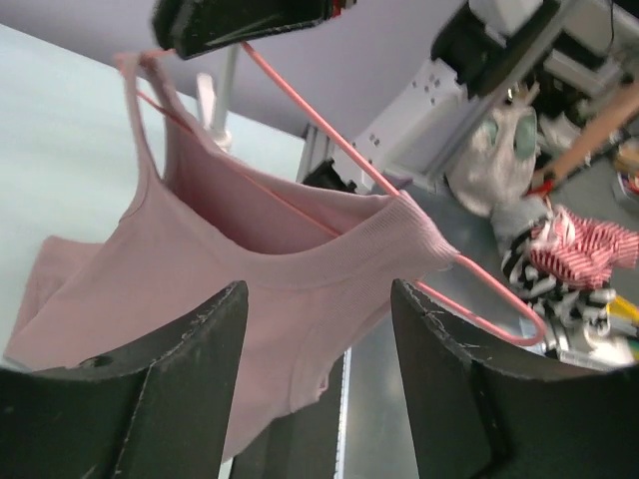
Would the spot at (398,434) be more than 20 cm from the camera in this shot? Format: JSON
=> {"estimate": true}
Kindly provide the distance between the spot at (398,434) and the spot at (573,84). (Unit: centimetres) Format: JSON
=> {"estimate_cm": 84.7}
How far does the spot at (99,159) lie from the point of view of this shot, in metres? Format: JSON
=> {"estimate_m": 0.595}
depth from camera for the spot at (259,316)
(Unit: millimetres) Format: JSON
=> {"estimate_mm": 267}
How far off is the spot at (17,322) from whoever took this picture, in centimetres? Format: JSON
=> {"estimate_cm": 42.3}
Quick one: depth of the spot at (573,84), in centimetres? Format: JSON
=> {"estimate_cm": 86.9}
